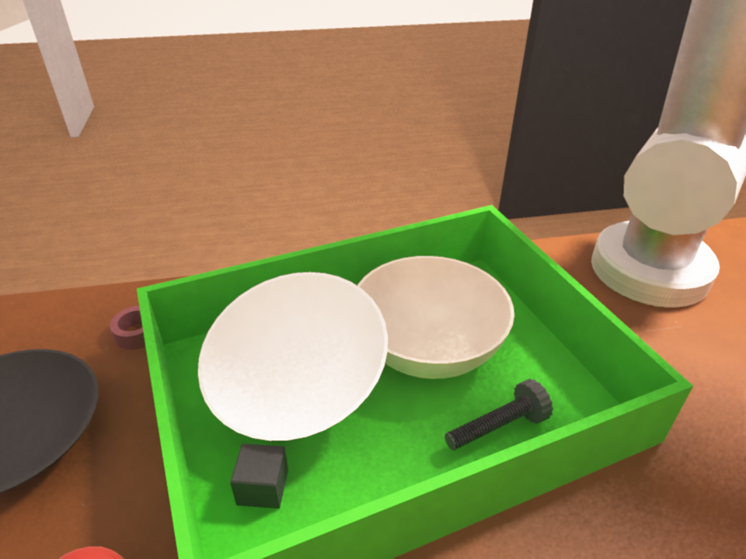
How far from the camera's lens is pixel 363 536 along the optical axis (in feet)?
1.257

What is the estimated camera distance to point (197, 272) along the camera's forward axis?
2086 mm

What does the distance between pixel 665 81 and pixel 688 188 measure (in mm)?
1835

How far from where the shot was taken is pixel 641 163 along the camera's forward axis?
1.887 feet

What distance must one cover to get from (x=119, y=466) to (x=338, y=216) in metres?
1.952

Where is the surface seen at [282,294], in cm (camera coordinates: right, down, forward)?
(-8.8, 1.5, 55.0)

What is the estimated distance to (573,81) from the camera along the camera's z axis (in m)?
2.035

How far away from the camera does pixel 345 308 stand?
535 mm

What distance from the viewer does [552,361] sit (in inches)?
22.59

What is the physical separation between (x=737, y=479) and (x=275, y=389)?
398 millimetres

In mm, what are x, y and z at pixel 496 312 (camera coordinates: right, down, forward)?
(125, 33, 575)

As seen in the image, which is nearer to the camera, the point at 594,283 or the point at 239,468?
the point at 239,468

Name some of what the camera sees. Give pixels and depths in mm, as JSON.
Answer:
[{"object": "bowl", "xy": [439, 314], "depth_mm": 616}]

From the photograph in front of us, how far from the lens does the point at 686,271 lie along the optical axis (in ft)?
2.094

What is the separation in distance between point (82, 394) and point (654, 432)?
507 mm

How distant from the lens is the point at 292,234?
227.7cm

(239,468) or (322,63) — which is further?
(322,63)
